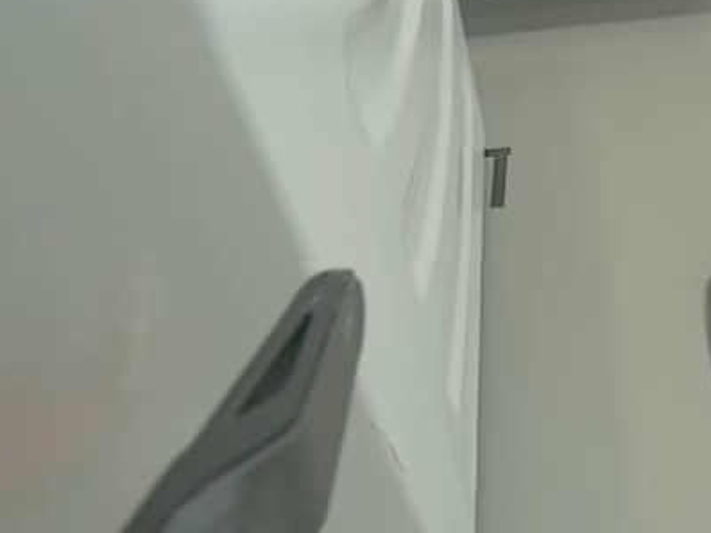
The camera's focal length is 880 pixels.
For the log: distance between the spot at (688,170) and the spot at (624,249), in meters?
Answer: 0.113 meters.
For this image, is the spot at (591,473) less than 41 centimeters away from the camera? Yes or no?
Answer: No.
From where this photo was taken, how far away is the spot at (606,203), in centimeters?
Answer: 72.3 centimeters.
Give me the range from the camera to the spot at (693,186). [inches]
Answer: 28.0 inches.
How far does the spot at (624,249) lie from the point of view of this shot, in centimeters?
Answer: 68.0 centimeters.
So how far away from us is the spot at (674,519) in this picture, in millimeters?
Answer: 501 millimeters.
